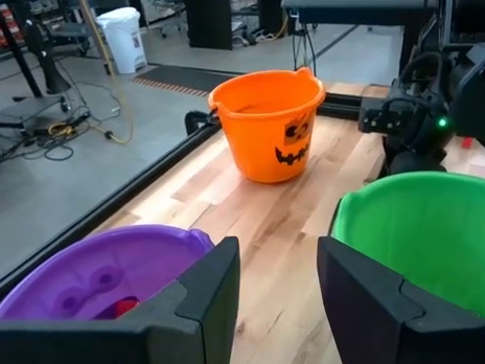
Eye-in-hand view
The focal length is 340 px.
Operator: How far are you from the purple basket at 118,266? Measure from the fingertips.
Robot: Approximately 23 cm
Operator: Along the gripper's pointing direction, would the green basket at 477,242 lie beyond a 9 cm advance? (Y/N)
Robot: Y
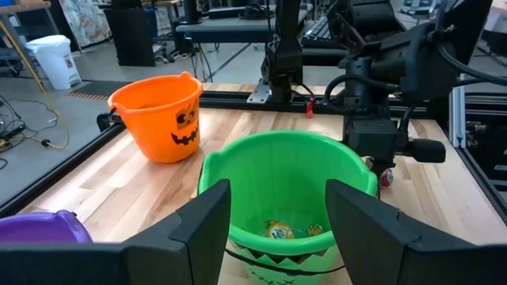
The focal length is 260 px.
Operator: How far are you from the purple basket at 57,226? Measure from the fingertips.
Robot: Approximately 22 cm
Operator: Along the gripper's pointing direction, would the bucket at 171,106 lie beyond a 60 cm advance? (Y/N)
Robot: N
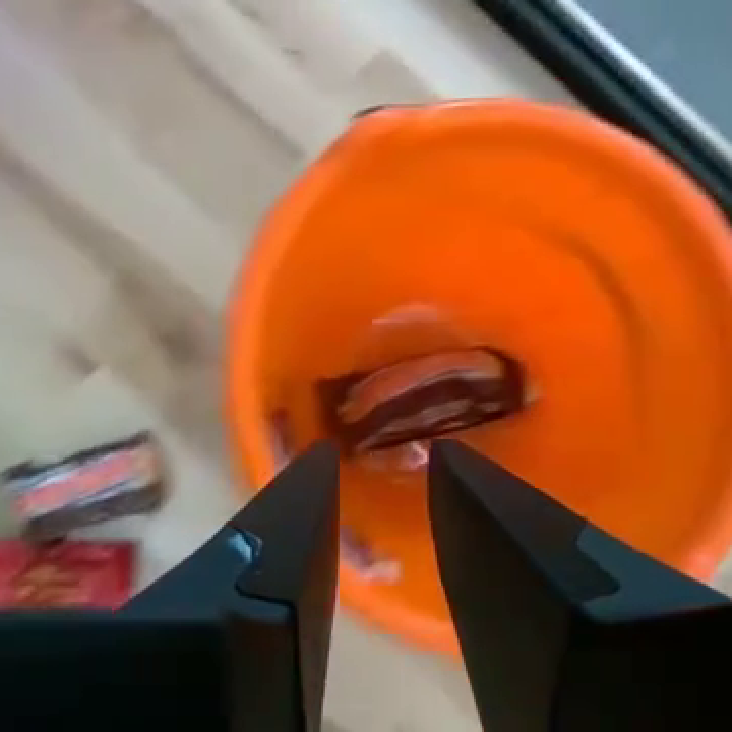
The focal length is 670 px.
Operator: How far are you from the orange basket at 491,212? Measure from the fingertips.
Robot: Approximately 17 cm
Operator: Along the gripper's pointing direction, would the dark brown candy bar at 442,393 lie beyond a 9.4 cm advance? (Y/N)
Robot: Y
